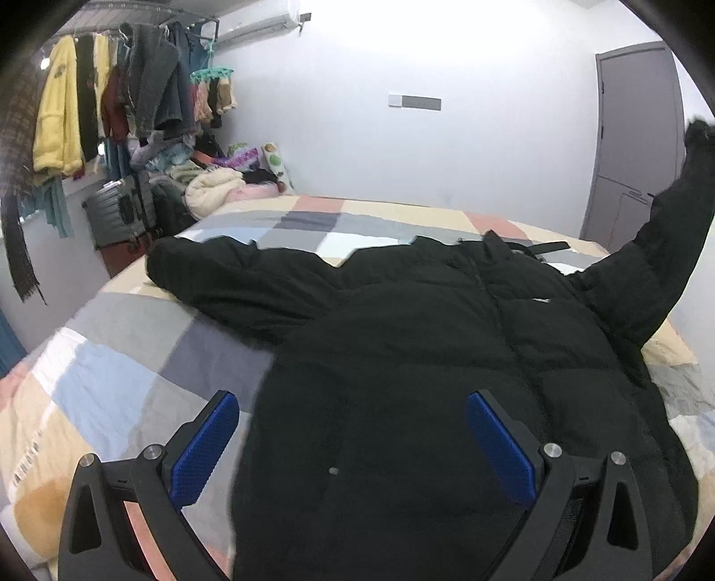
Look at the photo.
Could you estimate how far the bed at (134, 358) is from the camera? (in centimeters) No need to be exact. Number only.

33

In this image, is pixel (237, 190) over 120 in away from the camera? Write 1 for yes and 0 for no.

0

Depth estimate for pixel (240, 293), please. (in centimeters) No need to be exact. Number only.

37

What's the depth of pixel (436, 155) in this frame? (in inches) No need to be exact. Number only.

61

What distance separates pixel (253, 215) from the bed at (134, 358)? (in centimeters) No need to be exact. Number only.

70

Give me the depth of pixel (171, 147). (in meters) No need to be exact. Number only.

1.34

